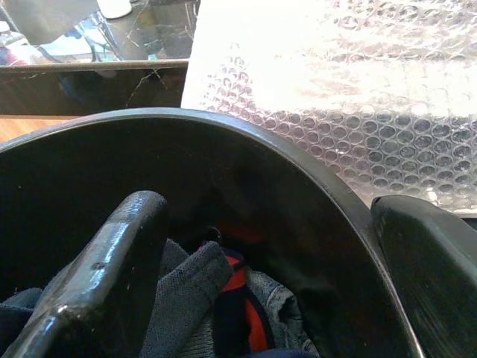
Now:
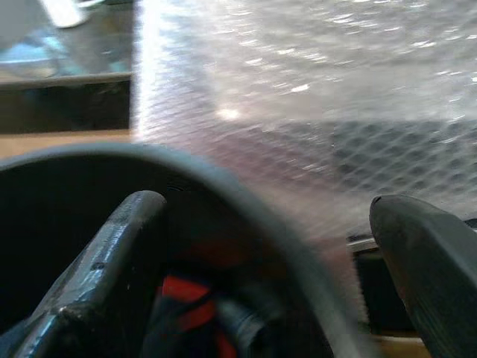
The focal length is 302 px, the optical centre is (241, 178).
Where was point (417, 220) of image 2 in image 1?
on the gripper
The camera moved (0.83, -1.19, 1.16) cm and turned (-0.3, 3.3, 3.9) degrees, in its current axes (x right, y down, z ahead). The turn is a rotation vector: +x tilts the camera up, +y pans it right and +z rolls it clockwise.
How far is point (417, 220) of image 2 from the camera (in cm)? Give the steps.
In image 1: it moves with the camera, so can't triangulate
Depth ≈ 7.5 cm
